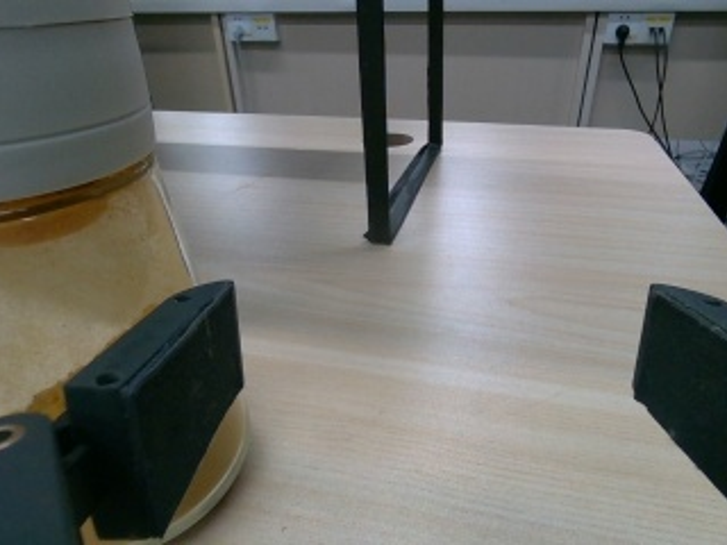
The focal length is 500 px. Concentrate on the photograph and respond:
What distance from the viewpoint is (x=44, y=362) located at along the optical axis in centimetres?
11.4

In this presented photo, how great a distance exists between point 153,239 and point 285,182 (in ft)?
1.058

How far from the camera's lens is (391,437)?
18.8 centimetres

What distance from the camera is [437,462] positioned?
0.177 metres

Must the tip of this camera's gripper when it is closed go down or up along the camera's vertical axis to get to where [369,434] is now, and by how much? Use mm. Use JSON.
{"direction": "down", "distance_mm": 56}

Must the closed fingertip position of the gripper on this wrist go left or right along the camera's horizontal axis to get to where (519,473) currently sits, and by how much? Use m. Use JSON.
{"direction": "right", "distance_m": 0.040}

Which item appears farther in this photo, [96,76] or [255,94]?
[255,94]

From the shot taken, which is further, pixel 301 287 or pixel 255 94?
pixel 255 94

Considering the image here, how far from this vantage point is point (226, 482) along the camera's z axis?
0.545 ft

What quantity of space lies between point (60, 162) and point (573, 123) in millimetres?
1573

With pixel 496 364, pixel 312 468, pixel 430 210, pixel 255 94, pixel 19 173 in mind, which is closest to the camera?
pixel 19 173

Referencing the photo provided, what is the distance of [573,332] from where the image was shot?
9.34 inches

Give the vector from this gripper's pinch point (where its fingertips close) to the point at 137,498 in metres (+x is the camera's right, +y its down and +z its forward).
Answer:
(-0.045, 0.024, -0.044)

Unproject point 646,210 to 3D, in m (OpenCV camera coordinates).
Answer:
(0.213, -0.047, 0.360)

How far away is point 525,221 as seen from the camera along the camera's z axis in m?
0.350

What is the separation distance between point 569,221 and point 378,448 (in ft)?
0.784

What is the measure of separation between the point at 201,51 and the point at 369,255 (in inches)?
63.68

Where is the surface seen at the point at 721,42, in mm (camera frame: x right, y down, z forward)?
(949, -612, 1251)

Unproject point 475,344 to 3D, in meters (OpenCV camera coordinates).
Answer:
(0.054, 0.034, 0.233)

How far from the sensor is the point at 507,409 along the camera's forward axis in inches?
7.71

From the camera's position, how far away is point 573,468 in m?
0.171

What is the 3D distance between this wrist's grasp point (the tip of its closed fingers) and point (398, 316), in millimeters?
147

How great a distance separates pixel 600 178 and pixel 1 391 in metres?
0.432

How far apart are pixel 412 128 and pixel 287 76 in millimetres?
1193

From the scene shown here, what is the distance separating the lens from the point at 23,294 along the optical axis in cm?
11.0

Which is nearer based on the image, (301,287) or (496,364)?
(496,364)

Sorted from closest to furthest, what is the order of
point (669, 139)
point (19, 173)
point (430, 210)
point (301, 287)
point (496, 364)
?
point (19, 173), point (496, 364), point (301, 287), point (430, 210), point (669, 139)
